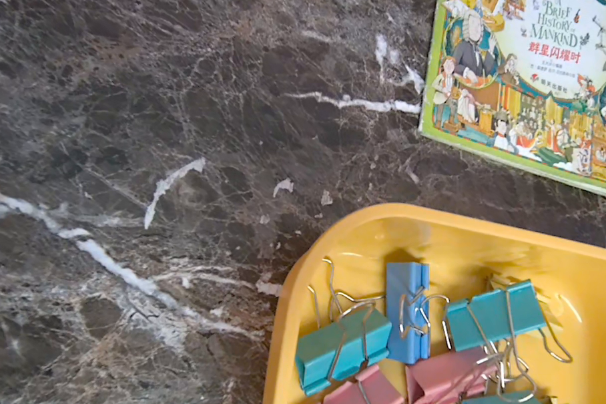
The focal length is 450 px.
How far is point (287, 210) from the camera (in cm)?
24.0
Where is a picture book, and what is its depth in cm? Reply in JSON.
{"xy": [538, 85], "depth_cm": 30.7}
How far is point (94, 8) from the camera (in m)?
0.210
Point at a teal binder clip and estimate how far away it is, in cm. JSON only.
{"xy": [494, 316], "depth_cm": 25.7}
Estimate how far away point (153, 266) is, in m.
0.213
